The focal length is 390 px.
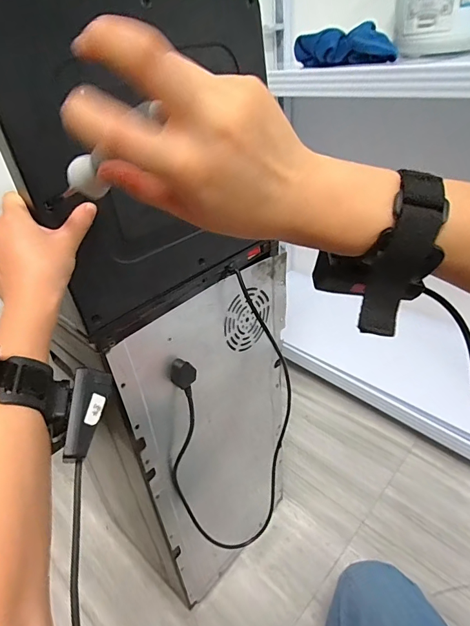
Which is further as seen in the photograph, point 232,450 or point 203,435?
point 232,450

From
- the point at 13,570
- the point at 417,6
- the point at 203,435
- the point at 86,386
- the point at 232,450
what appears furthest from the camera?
the point at 417,6

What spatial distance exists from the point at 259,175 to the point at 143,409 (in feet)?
1.241

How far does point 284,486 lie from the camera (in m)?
1.044

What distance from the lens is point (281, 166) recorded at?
0.634 feet

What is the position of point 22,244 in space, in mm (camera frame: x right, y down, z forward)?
(-176, -56, 324)

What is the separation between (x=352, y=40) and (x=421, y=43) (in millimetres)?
217

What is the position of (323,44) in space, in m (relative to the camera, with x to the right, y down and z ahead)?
(0.191, -0.579, 0.845)

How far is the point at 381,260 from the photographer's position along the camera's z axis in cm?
21.8

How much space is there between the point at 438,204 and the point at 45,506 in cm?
29.3

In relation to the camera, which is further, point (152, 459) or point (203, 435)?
point (203, 435)

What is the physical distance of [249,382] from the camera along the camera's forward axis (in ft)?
2.254

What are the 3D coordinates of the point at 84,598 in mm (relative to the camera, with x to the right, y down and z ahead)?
(-327, 619, 850)

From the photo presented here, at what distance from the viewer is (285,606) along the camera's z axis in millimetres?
829

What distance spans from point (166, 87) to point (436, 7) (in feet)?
3.360

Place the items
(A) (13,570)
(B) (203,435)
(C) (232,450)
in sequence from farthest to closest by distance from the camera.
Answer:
(C) (232,450) > (B) (203,435) > (A) (13,570)

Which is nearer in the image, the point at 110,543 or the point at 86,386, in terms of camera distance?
the point at 86,386

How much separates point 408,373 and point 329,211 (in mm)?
979

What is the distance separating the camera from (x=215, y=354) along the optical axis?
1.868 ft

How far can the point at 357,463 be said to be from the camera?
1.101 m

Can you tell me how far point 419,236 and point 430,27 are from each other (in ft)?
3.199

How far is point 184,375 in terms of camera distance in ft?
1.665

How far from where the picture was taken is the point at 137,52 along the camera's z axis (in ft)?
0.487
